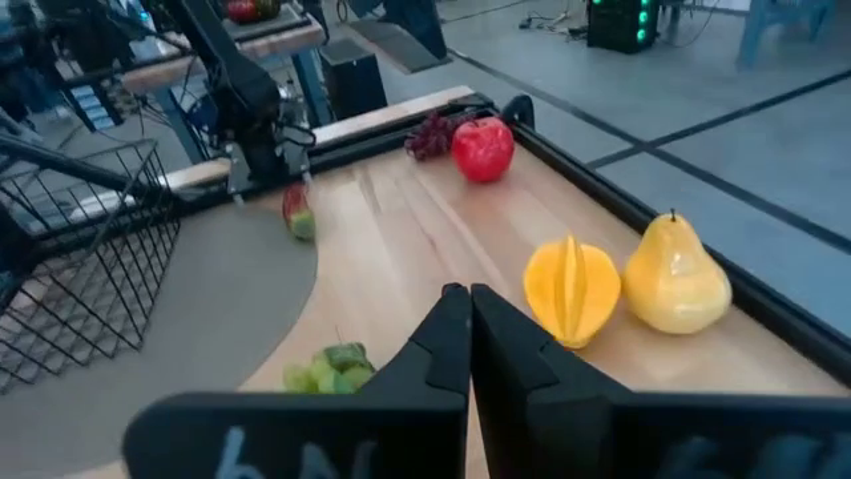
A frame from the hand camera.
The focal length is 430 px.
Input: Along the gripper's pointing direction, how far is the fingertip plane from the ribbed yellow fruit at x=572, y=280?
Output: 20.6 cm
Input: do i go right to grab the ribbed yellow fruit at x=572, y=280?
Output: yes
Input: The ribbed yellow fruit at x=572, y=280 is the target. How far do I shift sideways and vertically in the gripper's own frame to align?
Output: right: 10.4 cm / down: 9.2 cm
